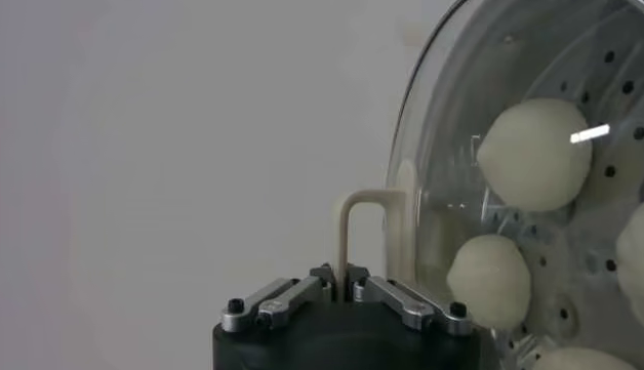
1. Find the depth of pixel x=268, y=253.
Approximately 51.3 cm
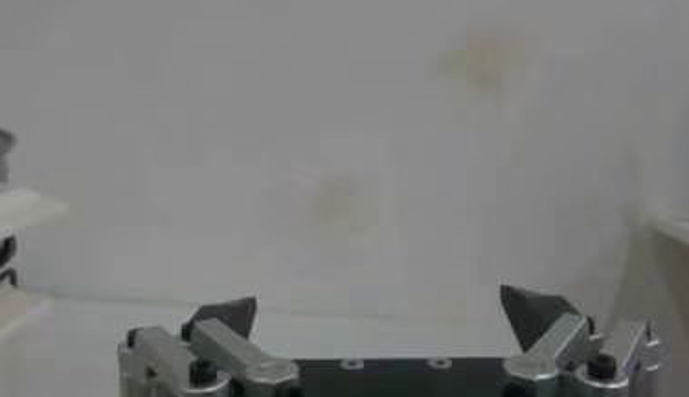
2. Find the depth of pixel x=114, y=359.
Approximately 57.4 cm
